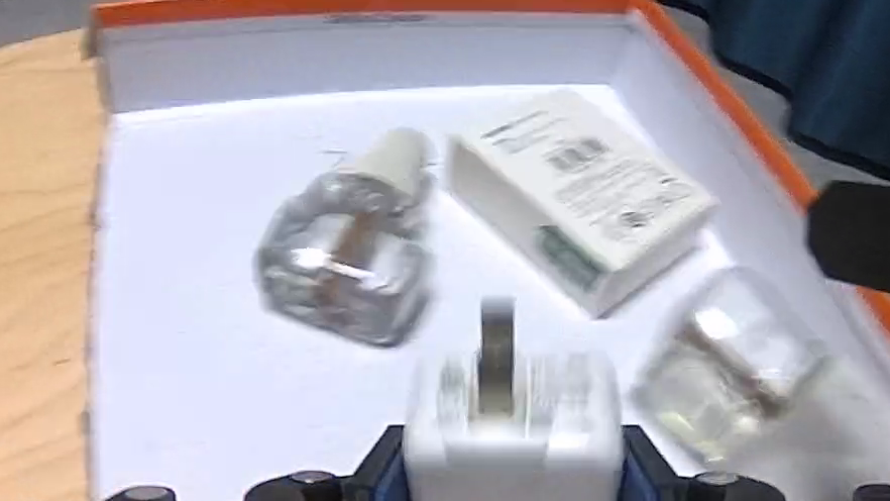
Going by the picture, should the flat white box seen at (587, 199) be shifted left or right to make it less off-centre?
Left
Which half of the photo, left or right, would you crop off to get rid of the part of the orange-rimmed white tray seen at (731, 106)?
Right
